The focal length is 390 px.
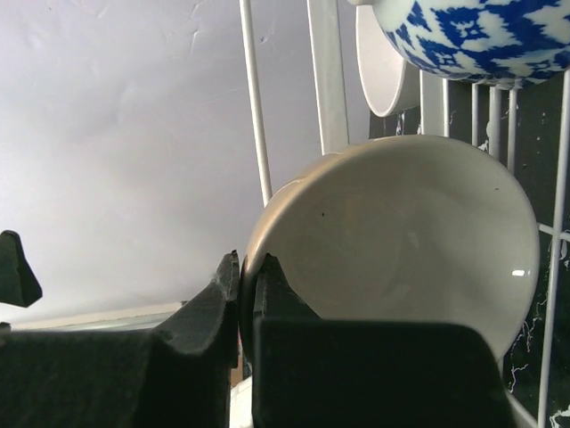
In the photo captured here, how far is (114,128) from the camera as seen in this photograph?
514mm

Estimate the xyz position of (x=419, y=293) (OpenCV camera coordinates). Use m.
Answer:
(0.058, 0.034, 0.168)

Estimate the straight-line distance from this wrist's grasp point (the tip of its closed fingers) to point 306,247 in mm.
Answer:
22

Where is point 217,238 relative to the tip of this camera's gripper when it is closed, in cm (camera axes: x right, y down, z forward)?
(-10.2, 2.2, 50.3)

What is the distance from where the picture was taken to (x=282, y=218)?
0.124m

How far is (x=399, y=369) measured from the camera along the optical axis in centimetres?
3.2

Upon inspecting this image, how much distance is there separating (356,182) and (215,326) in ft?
0.285

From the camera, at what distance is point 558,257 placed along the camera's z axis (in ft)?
0.645

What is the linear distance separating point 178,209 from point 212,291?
52.7 cm

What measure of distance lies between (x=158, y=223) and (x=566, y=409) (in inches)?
21.65

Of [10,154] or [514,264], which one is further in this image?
[10,154]

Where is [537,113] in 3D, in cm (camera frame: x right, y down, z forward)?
(12.9, -5.1, 20.0)

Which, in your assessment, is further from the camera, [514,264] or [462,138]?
[462,138]

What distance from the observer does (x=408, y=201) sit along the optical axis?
154mm

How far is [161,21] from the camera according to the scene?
442 millimetres

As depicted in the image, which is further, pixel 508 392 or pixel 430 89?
pixel 430 89

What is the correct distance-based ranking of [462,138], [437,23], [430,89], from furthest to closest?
[462,138] > [430,89] > [437,23]

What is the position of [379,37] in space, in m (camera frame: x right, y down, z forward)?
(0.074, -0.138, 0.304)

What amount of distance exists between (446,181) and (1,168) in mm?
601

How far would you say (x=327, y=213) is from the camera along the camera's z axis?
152 mm

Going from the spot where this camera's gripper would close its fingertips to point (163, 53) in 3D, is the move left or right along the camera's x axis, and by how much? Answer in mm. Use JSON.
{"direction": "left", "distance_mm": 135}

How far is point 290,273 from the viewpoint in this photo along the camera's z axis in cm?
15.3

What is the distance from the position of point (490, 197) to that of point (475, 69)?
0.045 metres

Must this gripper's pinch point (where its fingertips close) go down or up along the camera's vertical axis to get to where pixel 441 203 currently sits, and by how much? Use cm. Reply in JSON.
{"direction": "up", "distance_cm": 2.3}

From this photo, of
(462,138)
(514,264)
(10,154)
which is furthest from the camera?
(10,154)

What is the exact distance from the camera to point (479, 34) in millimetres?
111

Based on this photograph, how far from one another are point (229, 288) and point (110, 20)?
0.448 metres
